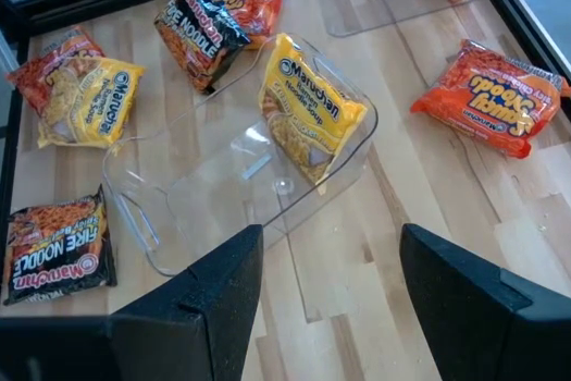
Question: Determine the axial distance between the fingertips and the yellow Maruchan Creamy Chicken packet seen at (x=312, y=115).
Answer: Roughly 28.2 centimeters.

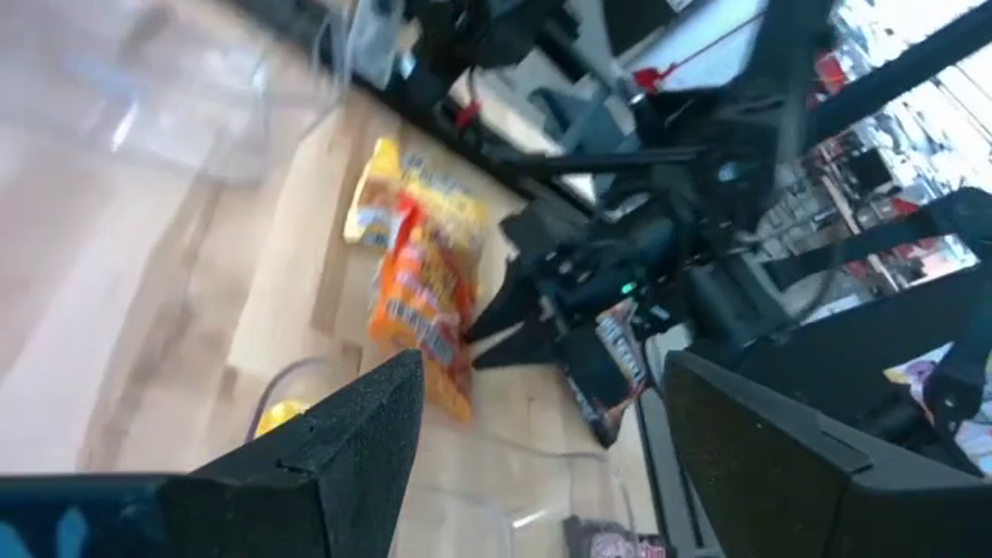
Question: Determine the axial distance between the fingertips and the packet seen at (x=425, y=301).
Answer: Roughly 25.3 centimeters.

